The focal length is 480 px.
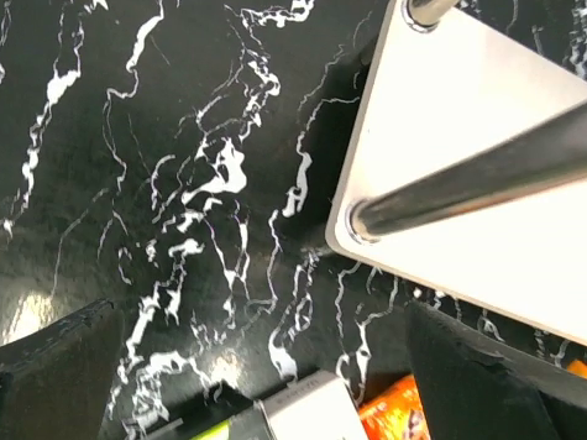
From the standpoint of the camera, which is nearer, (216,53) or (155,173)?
(155,173)

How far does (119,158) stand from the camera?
0.32 metres

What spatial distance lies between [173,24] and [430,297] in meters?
0.28

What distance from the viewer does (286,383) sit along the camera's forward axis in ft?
1.08

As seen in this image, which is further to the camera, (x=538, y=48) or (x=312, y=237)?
(x=538, y=48)

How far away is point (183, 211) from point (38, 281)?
10.1cm

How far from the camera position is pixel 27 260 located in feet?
0.95

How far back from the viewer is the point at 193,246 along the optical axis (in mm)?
327

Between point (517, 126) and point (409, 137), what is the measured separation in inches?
3.66

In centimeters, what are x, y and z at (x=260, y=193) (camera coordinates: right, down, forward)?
(-2.4, -1.9, 35.1)

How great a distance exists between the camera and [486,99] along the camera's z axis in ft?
1.16

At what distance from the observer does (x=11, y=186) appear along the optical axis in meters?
0.29

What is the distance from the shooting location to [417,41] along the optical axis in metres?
0.34

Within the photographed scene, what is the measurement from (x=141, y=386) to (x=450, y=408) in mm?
238

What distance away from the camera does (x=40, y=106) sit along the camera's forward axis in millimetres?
310

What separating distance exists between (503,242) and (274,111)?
0.616ft

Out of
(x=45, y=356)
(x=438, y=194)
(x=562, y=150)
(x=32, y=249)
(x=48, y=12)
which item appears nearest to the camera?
(x=45, y=356)

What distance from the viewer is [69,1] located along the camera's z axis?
1.082 ft

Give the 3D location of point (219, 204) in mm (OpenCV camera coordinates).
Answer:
(-52, -11, 339)

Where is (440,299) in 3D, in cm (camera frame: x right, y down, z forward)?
(11.7, 6.4, 38.6)

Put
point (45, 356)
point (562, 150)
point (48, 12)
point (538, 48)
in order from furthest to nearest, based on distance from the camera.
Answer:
point (538, 48) > point (48, 12) > point (562, 150) > point (45, 356)

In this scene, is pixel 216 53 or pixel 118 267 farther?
pixel 216 53

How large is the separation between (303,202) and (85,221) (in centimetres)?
15.2
